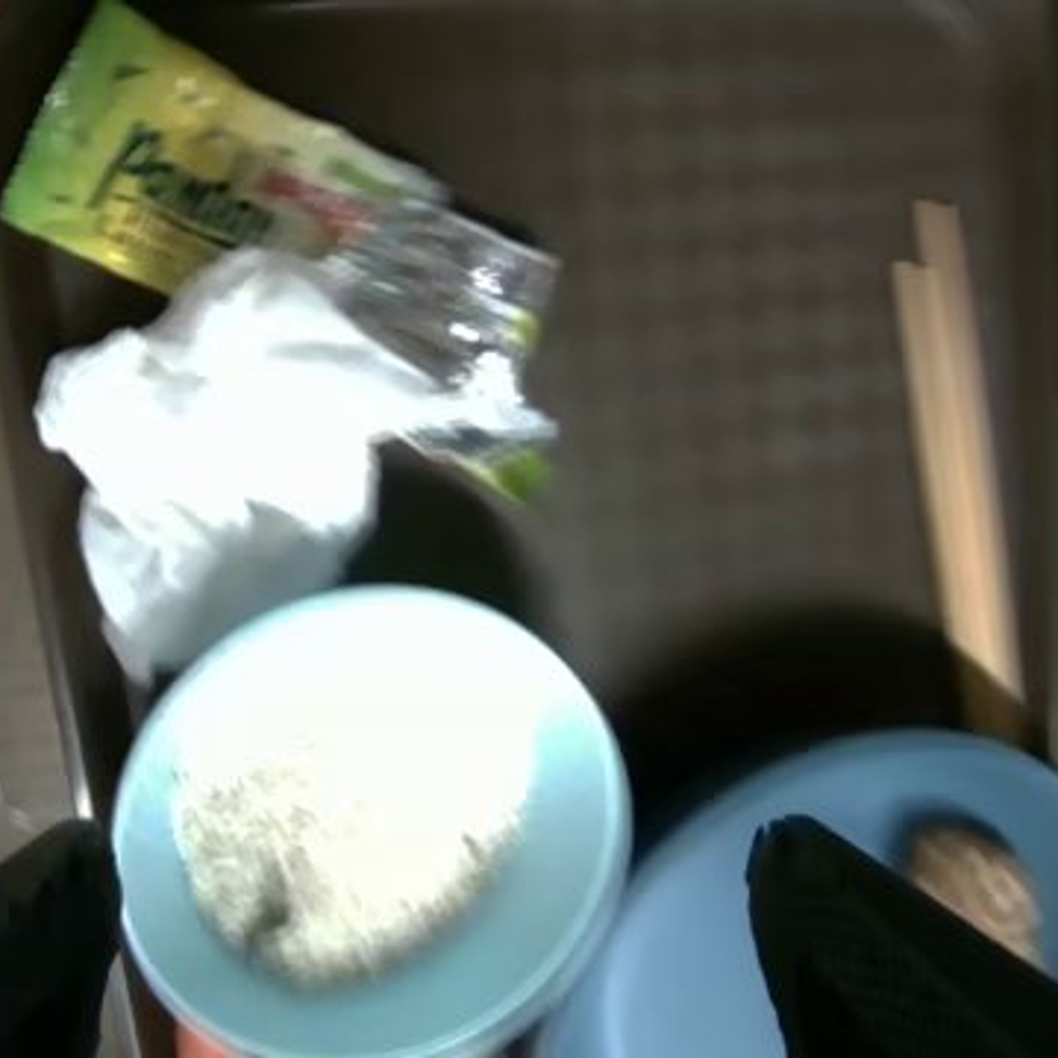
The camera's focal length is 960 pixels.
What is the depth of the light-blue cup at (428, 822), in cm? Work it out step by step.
True size ≈ 12.1 cm
Edges: (116, 822), (630, 822)
Apparent size = 630 - 116 = 514 px
Distance from the camera = focal length * true size / apparent size = 960 * 12.1 / 514 = 22.6 cm
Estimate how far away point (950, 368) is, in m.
0.289
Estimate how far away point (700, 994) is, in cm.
30.2
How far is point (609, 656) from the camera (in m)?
0.279
